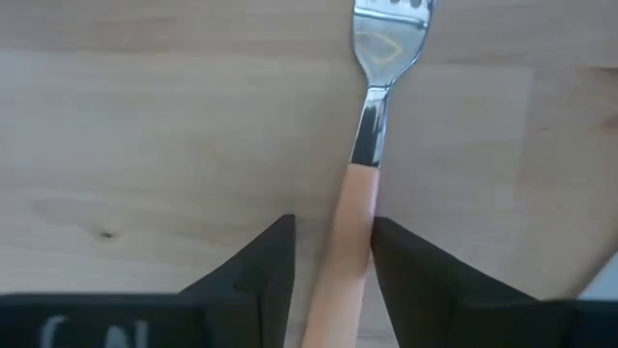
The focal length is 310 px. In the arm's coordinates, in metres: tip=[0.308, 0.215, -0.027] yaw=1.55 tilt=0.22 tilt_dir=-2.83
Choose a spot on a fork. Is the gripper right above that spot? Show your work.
Fork: at (359, 184)
Going straight down, the gripper lands at: (338, 225)
Offset right in the picture ≈ 0.006 m
Offset up in the picture ≈ 0.017 m
Picture right, in the arm's axes = (cos(yaw), sin(yaw)) = (cos(1.55), sin(1.55)) = (0.021, 1.000)
Picture up, in the arm's axes = (-sin(yaw), cos(yaw)) = (-1.000, 0.021)
Move = offset right × picture right + offset up × picture up = 0.006 × (0.021, 1.000) + 0.017 × (-1.000, 0.021) = (-0.017, 0.006) m
New position = tip + move = (0.308, 0.215) + (-0.017, 0.006) = (0.291, 0.221) m
Length of the move = √((-0.017)² + 0.006²) = 0.018 m
Lined up (within 0.02 m)? 0.018 < 0.02, so yes
